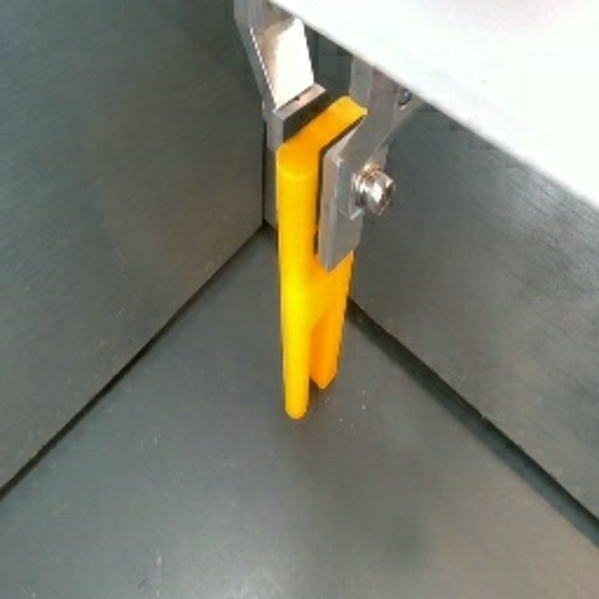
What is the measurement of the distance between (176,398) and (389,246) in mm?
164

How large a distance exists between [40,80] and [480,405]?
304mm

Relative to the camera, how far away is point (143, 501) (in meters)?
0.217

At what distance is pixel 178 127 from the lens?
260 millimetres

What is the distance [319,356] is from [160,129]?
16.0 cm

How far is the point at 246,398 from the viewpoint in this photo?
0.806ft

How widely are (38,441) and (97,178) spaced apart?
4.99 inches

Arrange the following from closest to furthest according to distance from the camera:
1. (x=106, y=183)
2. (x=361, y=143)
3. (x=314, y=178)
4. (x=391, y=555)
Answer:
(x=361, y=143) < (x=314, y=178) < (x=391, y=555) < (x=106, y=183)

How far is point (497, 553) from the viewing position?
0.670 feet

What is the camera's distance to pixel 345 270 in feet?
0.609

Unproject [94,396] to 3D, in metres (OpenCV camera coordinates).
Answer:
(-0.133, 0.048, 0.244)

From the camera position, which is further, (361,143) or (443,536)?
(443,536)

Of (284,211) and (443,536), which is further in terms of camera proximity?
(443,536)

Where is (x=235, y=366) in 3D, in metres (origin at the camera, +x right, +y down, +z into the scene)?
(-0.040, 0.034, 0.256)

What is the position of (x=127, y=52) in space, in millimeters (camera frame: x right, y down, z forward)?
(-109, -123, 239)

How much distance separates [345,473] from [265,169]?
0.187 m

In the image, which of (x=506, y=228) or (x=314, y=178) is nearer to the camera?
(x=314, y=178)

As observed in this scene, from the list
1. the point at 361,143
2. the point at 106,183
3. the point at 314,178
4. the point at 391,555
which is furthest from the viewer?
the point at 106,183

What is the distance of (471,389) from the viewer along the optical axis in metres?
0.230

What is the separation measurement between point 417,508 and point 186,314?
0.185 meters

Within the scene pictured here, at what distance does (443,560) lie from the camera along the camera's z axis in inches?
8.00

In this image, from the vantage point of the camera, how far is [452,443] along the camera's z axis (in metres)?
0.232

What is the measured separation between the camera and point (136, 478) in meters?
0.222
